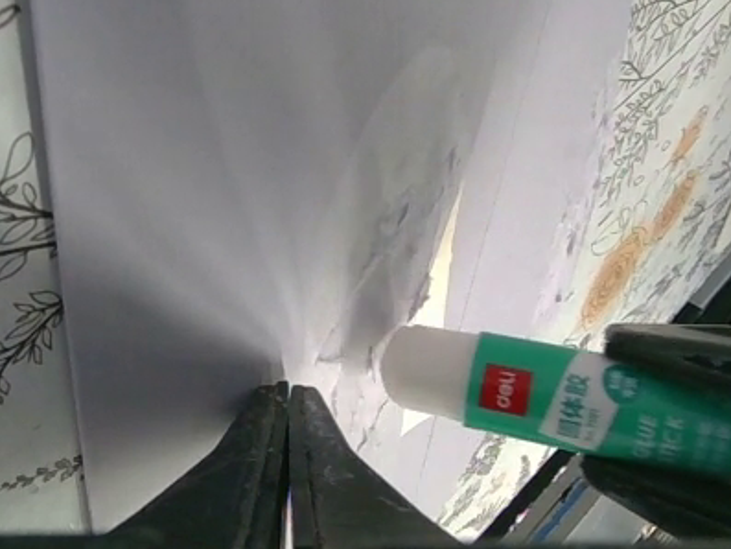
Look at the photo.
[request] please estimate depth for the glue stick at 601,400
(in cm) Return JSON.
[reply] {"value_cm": 14.4}
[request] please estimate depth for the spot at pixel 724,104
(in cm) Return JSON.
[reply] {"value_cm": 29.6}
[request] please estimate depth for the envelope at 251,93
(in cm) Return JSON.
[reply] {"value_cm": 10.8}
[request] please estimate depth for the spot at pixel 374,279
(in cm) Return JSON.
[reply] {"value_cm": 15.9}
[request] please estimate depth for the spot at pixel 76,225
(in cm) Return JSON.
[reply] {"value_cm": 9.6}
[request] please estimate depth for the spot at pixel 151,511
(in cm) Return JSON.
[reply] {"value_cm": 8.4}
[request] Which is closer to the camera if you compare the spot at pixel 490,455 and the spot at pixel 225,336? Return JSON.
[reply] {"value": "spot at pixel 225,336"}
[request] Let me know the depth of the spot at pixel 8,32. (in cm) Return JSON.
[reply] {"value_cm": 7.8}
